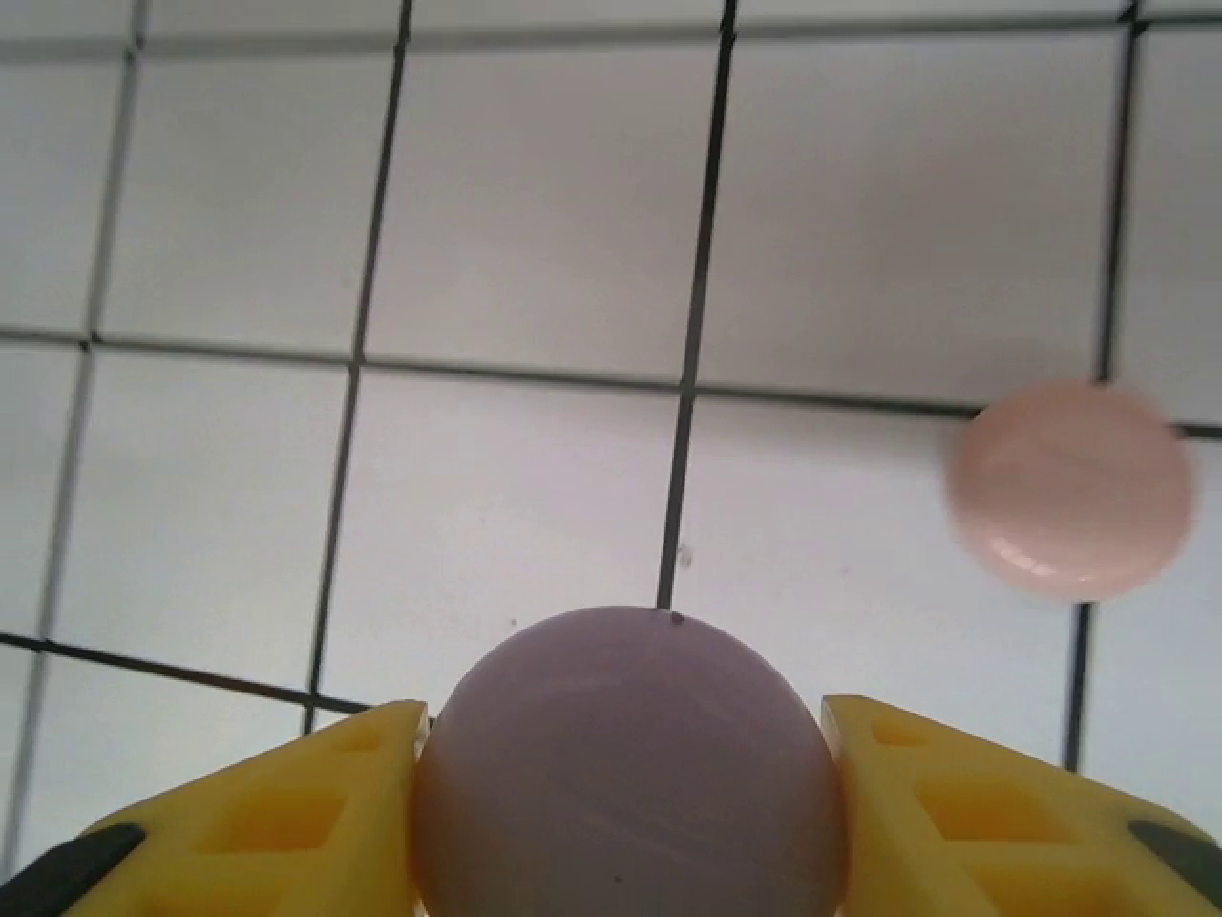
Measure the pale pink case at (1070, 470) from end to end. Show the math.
Physical span ≈ 4.9 cm
Endpoints: (1070, 381), (1070, 600)
Apparent span = 600 - 381 = 219 px
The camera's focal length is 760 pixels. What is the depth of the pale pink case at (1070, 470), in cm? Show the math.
Distance = focal length × physical span / apparent span = 760 × 4.9 / 219 = 17.0 cm
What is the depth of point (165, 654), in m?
0.232
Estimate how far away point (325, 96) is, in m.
0.234
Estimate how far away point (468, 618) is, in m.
0.211
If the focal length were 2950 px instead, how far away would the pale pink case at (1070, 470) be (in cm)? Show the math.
Distance = focal length × physical span / apparent span = 2950 × 4.9 / 219 = 66.0 cm
